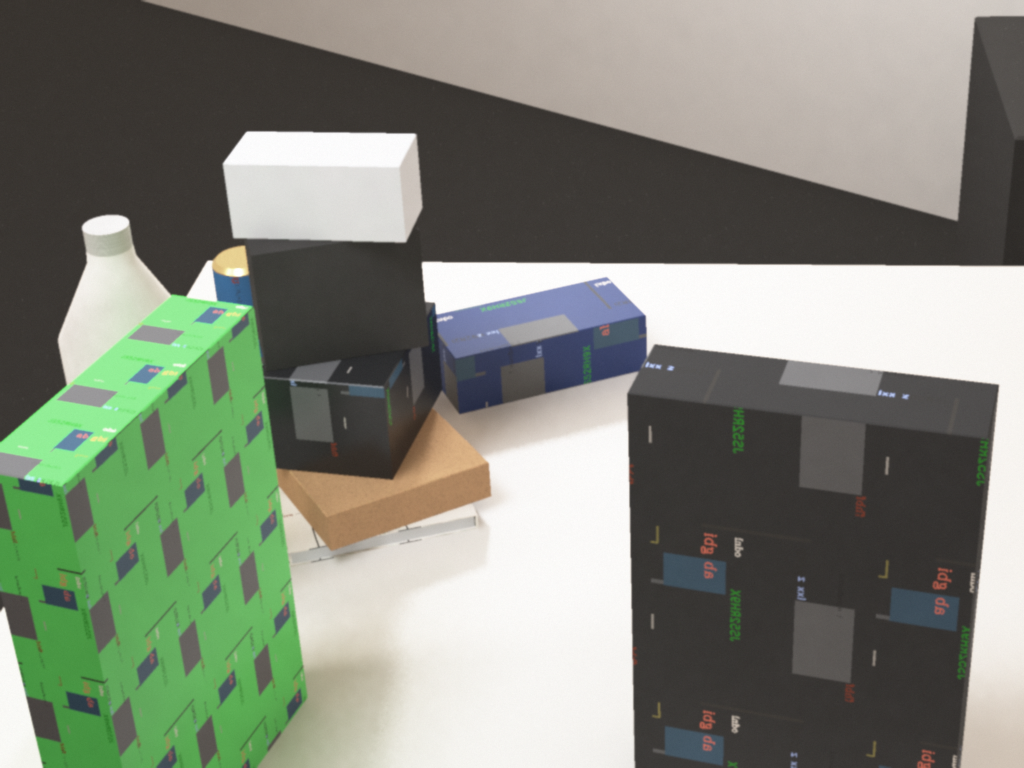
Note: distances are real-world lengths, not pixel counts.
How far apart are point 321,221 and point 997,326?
0.665m

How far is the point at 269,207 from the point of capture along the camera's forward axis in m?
1.306

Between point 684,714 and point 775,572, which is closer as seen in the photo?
point 775,572

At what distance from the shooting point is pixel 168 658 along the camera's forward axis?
1.027 meters

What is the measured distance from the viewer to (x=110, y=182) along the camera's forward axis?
403.3 cm

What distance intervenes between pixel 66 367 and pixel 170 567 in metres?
0.226

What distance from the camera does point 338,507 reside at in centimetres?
133.4

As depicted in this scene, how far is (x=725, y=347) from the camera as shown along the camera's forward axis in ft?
5.281

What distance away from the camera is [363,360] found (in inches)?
53.44

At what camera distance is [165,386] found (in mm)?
984

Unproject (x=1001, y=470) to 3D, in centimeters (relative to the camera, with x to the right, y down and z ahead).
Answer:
(39.0, 6.9, 141.4)

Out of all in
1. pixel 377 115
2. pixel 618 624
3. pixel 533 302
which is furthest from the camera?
pixel 377 115

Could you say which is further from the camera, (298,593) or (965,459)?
(298,593)

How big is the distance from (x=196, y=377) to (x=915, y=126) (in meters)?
2.837

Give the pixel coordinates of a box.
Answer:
[324, 186]

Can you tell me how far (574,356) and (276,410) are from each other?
30.5 centimetres

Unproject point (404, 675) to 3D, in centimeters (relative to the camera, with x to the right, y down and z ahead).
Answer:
(-7.4, 20.2, 123.0)

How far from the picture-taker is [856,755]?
1.054 m
